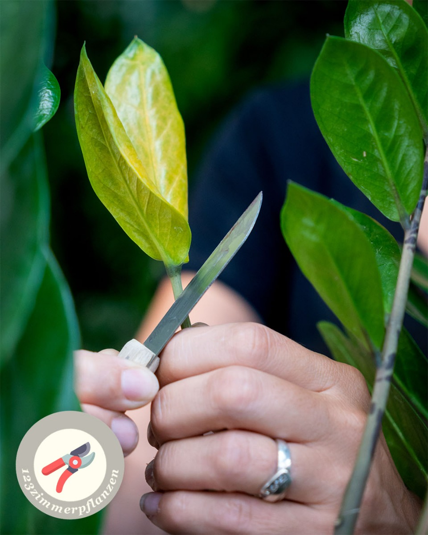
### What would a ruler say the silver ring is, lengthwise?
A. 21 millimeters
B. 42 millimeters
A

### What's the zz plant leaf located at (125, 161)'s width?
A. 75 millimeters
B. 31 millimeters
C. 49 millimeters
B

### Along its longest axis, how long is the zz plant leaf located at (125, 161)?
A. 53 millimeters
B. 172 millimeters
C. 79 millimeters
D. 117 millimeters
C

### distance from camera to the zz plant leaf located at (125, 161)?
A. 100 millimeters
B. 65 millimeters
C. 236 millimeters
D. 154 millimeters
C

